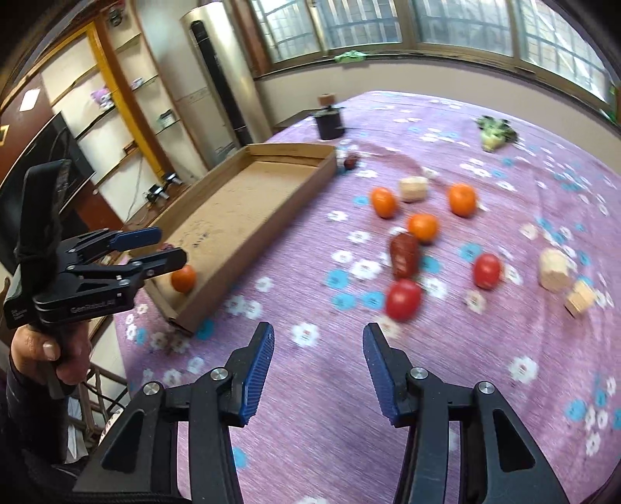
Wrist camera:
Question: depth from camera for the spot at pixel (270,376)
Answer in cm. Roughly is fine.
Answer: The depth is 17 cm.

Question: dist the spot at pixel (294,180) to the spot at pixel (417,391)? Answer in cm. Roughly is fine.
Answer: ~33 cm

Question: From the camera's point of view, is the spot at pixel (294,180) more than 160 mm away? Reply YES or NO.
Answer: YES

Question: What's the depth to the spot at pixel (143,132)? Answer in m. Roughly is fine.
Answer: The camera is 1.30 m from the spot at pixel (143,132).

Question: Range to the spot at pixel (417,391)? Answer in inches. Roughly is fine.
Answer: Maybe 3 in.

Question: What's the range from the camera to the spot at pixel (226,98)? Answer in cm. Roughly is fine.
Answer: About 145 cm.

